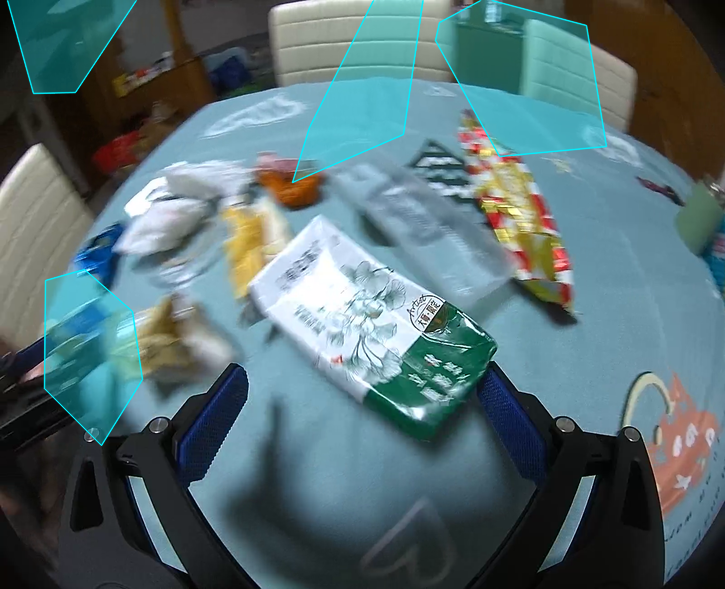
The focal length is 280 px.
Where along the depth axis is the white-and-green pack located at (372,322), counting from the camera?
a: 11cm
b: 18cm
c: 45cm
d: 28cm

a

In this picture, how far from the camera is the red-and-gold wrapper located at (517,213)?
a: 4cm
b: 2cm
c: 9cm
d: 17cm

d

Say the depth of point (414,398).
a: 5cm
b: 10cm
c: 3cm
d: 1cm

b

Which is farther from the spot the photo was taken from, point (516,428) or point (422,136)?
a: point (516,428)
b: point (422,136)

b

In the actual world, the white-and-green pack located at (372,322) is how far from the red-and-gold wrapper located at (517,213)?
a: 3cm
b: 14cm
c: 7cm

b

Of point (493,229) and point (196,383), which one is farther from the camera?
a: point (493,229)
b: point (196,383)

a

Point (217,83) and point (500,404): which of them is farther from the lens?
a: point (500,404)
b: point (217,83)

b

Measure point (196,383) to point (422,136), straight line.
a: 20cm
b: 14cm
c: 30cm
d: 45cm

c

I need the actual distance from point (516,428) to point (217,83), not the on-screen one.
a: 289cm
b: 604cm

a

